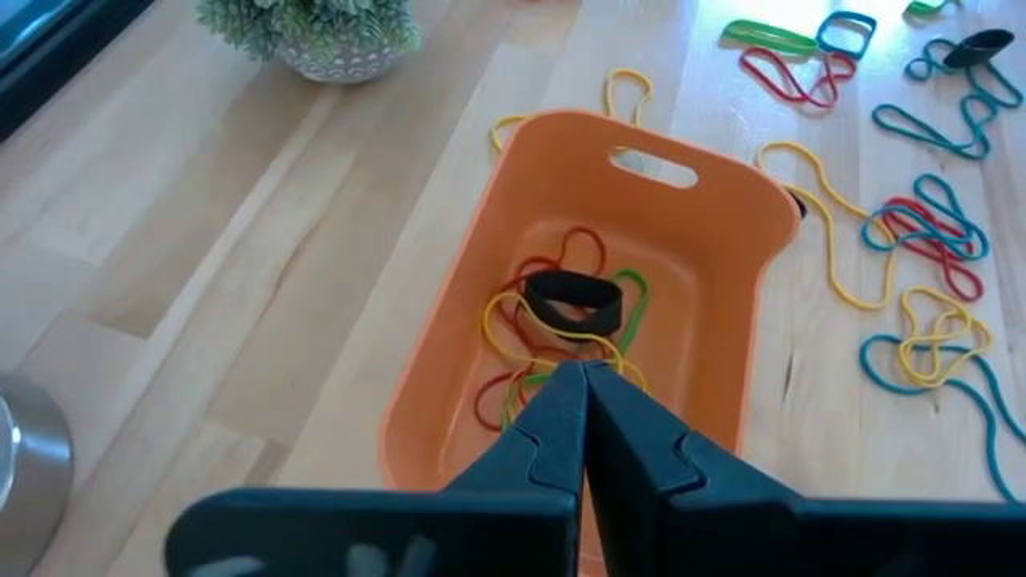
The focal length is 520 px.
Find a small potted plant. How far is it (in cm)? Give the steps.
Pixel: (340, 39)
Edge pixels: (230, 41), (419, 41)
Size in pixels = 419 − 230 = 189 px
Physical size ≈ 10.3 cm
Depth = focal length × physical size / size in pixels = 520 × 10.3 / 189 = 28.3 cm
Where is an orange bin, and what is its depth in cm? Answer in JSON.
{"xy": [696, 234], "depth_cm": 29.6}
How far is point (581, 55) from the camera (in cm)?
39.5
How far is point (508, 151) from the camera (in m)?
0.244
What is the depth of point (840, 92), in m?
0.411
